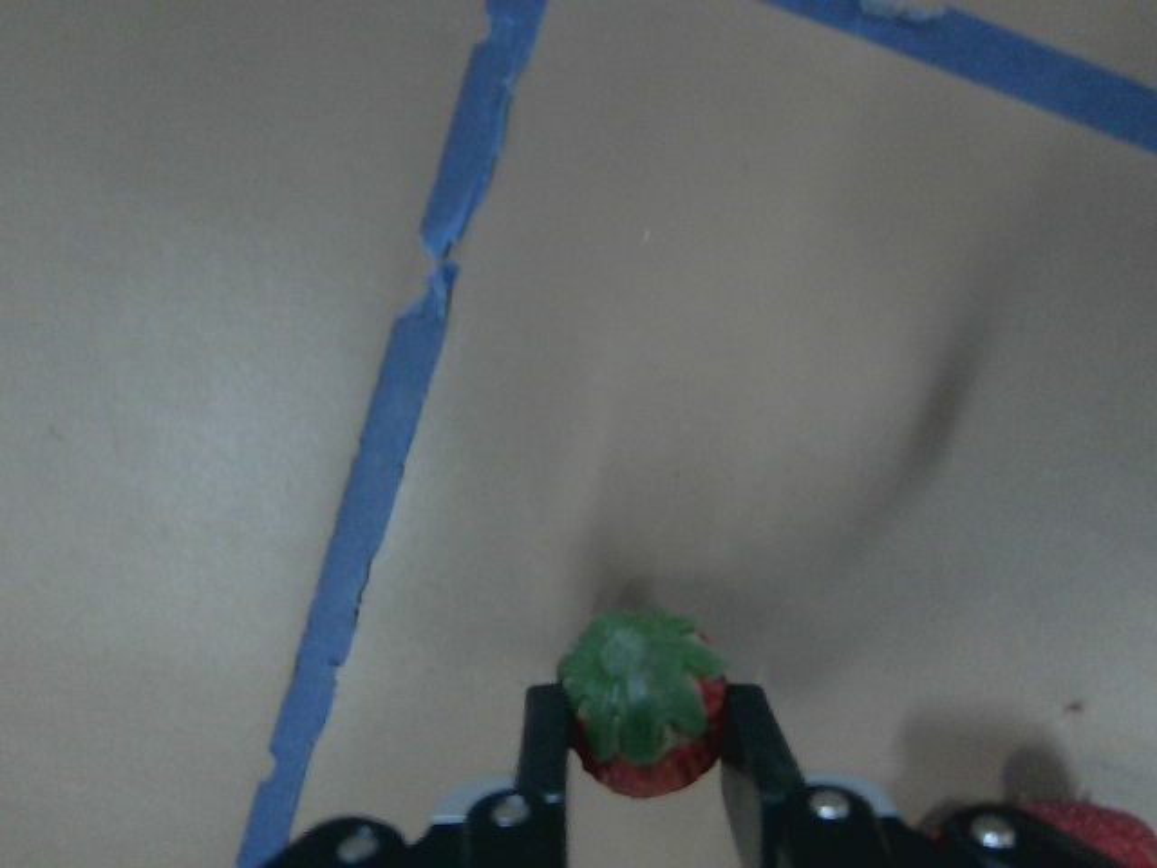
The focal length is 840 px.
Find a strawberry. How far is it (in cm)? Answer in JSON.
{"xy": [640, 677], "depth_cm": 13.9}
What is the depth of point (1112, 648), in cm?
17.3
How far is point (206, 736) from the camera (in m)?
0.174
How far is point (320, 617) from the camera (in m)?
0.168
